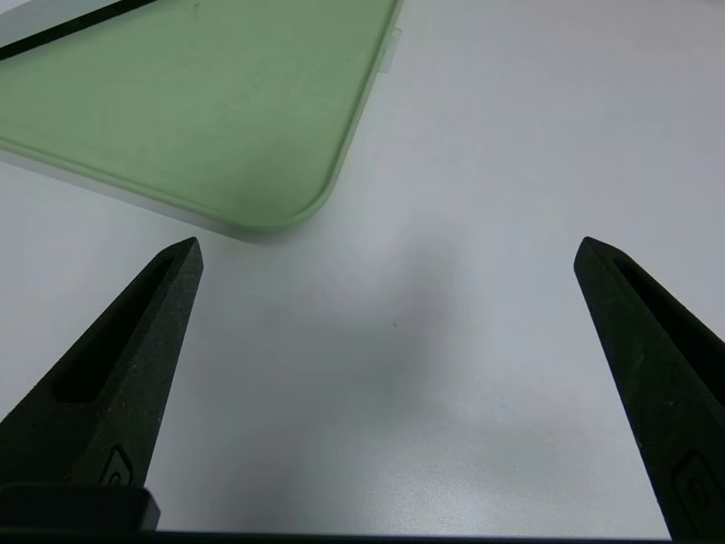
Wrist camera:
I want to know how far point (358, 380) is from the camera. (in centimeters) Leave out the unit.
21.7
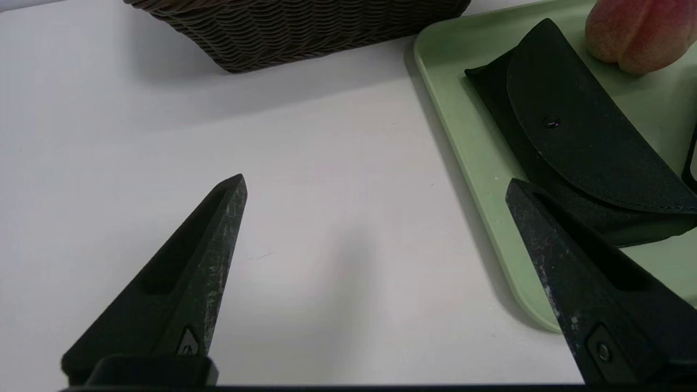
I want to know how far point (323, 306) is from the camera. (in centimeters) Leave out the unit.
22.2
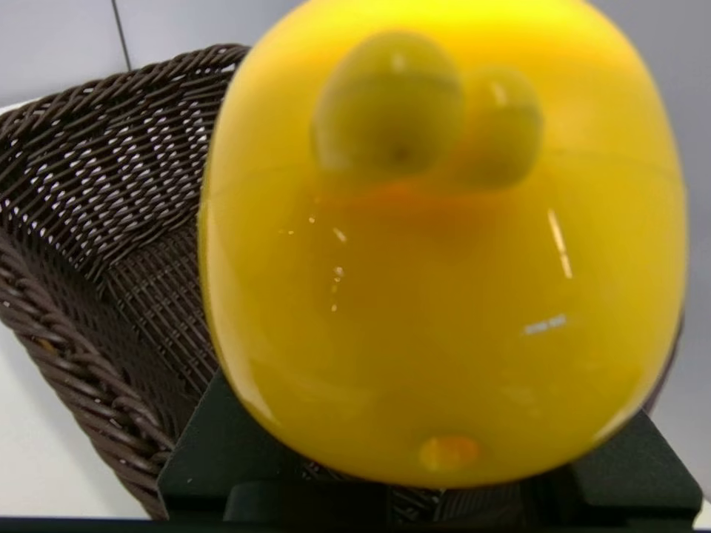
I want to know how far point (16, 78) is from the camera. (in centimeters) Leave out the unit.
42.7
